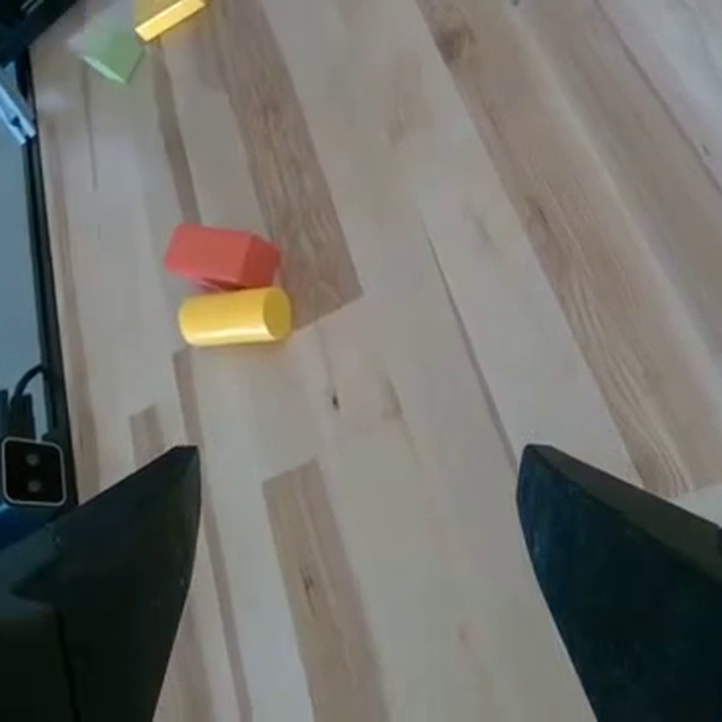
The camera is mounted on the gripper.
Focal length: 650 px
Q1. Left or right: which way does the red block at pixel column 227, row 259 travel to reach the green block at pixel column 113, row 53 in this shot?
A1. Left

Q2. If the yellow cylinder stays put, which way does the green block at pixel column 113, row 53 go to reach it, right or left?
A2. Right

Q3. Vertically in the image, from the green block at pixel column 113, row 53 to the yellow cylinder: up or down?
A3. Down

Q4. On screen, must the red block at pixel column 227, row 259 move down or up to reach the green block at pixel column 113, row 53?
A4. Up

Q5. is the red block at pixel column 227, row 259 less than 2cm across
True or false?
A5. False

